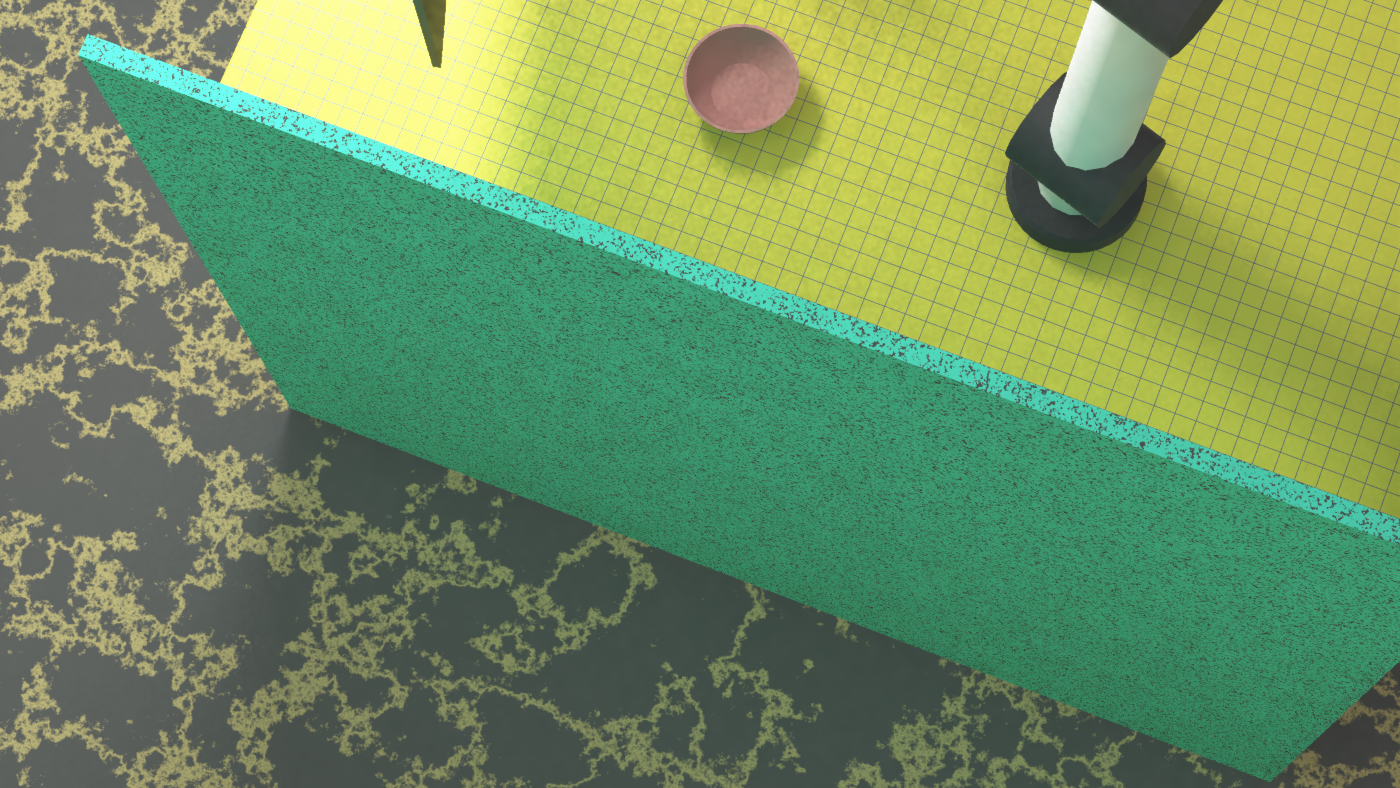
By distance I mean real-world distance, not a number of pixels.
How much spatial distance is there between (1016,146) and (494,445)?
2.988 ft

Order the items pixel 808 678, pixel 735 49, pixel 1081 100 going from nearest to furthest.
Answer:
pixel 1081 100 < pixel 735 49 < pixel 808 678

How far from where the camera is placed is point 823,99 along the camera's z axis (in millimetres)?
3029

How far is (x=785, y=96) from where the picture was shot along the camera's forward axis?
118.52 inches

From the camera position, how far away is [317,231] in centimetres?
293.9

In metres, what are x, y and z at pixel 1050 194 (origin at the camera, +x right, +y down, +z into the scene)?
(0.326, -0.185, 2.937)

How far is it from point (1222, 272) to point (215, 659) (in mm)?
1384

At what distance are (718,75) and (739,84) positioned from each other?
22 mm

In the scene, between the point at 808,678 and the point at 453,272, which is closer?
the point at 453,272

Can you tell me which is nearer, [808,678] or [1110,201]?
[1110,201]

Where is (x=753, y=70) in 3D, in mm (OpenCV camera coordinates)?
(51, -311, 3034)

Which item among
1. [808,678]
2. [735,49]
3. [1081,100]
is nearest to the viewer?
[1081,100]

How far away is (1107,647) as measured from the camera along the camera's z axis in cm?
332.4

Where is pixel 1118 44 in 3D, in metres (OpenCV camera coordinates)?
(0.346, -0.289, 2.609)

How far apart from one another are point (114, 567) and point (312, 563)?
23.7 centimetres

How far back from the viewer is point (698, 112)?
2.98 m

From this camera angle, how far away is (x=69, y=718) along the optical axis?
146.91 inches

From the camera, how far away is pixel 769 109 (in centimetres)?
301.9

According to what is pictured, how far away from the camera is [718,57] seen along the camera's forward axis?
3.03m

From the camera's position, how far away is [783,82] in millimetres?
3018

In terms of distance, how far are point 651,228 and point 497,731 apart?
92.3 cm

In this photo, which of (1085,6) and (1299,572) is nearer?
(1299,572)

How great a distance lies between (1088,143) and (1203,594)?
45.4cm
